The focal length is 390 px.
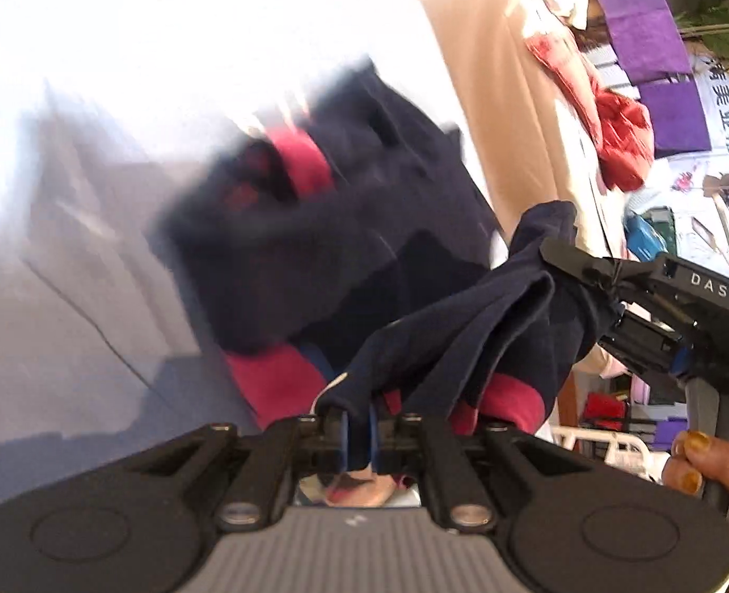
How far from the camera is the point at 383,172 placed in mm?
255

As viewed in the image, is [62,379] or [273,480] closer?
[273,480]

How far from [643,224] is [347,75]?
1.485 meters

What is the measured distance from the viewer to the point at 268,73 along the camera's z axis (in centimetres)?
20.3

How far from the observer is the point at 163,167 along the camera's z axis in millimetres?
162

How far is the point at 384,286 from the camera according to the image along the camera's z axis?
24.6cm

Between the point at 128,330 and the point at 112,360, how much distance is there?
1.6 centimetres

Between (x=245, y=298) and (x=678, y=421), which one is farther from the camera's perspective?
(x=678, y=421)

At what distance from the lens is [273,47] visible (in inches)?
8.02

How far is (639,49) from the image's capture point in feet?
3.845

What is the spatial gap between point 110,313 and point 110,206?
0.048 meters

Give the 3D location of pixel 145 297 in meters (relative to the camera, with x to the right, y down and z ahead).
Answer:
(-0.099, 0.000, 0.159)

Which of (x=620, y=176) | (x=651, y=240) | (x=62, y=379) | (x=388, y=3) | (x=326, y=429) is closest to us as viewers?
(x=326, y=429)

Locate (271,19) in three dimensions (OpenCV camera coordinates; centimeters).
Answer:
(-5.8, -17.8, 20.1)

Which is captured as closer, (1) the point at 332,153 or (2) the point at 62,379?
(2) the point at 62,379

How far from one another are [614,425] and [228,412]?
2.984m

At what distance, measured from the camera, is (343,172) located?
0.234 metres

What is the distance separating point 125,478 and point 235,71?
20.8cm

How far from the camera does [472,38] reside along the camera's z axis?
2.734 ft

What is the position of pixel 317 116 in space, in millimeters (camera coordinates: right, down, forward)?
(-29, -114, 229)

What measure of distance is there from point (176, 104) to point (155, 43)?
4.0cm

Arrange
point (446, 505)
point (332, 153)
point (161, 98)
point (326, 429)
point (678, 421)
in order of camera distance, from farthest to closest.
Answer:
point (678, 421) → point (332, 153) → point (161, 98) → point (326, 429) → point (446, 505)

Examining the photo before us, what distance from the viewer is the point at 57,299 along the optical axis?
12.9 centimetres
